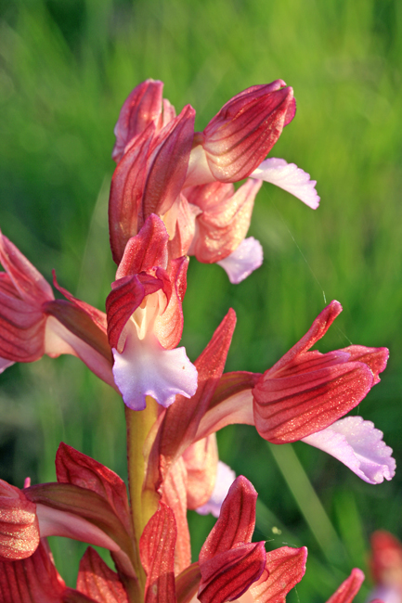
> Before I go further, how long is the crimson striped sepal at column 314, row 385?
0.016 metres
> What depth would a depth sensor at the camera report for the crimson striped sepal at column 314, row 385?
0.106 metres
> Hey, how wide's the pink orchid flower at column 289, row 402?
0.020 metres
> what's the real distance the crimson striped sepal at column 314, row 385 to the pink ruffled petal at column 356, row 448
0.010 metres
